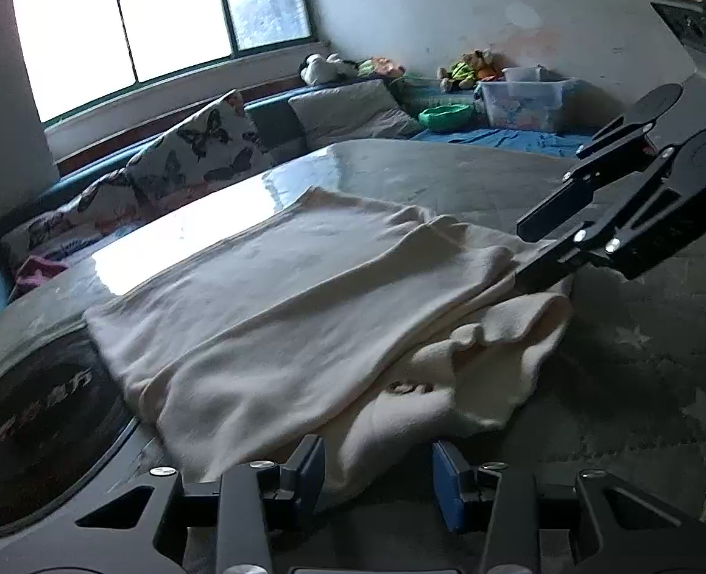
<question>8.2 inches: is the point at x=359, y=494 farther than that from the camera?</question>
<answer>No</answer>
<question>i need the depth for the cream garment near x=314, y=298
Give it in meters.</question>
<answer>Approx. 0.267 meters</answer>
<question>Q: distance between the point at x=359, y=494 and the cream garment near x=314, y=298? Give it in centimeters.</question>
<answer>Approx. 13.0 centimeters</answer>
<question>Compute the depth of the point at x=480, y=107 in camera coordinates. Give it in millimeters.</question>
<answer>Approx. 2103 millimeters</answer>
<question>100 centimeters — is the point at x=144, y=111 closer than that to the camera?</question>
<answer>No</answer>
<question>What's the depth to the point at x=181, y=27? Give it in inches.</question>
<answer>Approx. 96.5 inches</answer>
